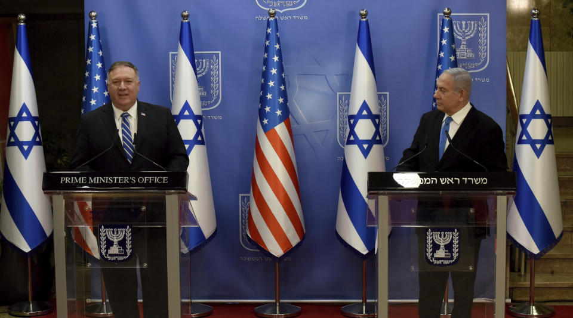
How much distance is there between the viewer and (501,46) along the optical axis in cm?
463

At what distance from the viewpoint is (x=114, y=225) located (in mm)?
2637

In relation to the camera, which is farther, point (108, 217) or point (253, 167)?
point (253, 167)

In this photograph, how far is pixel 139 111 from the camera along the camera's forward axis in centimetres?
320

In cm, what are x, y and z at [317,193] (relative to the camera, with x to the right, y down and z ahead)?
(24, 27, 474)

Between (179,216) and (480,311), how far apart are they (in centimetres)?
136

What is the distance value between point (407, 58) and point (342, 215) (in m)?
1.29

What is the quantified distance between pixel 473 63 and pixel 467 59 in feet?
0.18

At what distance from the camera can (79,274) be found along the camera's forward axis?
2713 millimetres

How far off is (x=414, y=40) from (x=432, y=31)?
149mm

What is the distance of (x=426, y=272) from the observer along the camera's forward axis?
2643mm

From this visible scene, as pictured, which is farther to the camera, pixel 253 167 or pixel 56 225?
pixel 253 167

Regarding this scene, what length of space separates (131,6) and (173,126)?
5.92 ft

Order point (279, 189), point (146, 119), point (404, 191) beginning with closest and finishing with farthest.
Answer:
point (404, 191)
point (146, 119)
point (279, 189)

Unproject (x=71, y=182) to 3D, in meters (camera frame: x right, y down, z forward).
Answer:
(-0.91, 0.10, 2.62)

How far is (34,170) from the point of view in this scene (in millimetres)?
4516

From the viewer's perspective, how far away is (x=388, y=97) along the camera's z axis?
4.69 m

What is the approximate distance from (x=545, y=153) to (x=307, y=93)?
1.76m

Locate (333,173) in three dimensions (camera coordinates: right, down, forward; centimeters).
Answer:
(36, 11, 473)

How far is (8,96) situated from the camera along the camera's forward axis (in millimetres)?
5738

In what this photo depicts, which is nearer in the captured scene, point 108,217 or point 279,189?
point 108,217

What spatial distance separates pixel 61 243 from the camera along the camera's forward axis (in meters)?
2.66

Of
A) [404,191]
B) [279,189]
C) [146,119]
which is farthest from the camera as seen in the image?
[279,189]
